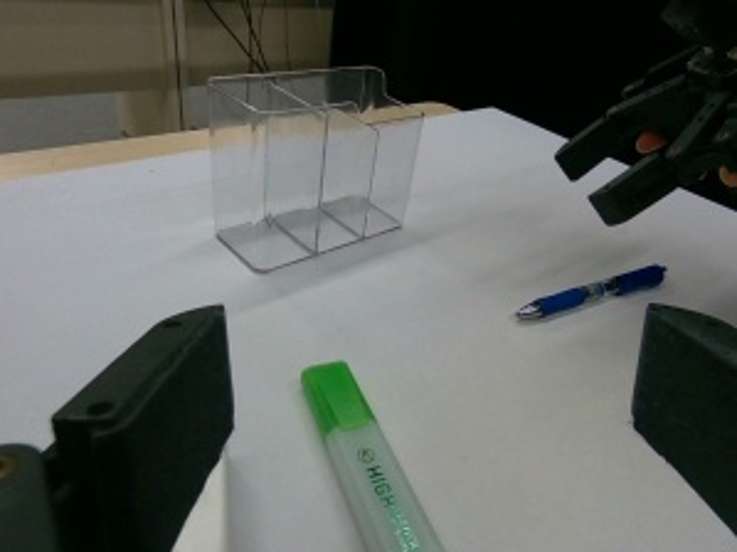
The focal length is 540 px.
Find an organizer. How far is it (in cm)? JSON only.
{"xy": [314, 136], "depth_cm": 29.9}
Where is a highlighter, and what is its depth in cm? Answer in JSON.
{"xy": [405, 548], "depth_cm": 18.8}
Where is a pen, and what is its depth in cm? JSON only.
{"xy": [644, 277], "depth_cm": 37.7}
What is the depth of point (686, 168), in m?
0.268
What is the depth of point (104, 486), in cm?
6.0
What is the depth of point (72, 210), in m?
0.357
